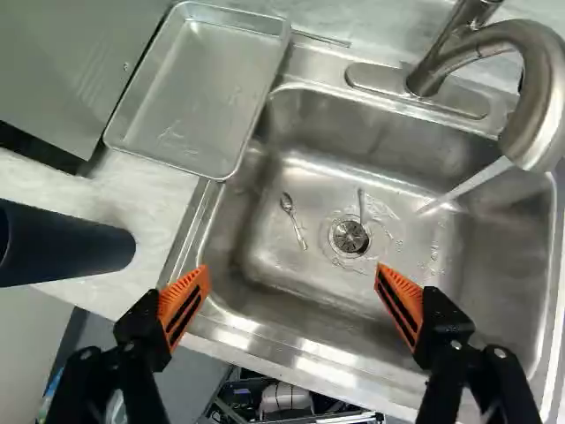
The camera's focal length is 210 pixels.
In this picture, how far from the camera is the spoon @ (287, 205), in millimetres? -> Around 558 mm.
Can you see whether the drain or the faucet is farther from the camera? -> The drain is farther.
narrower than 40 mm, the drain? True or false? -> false
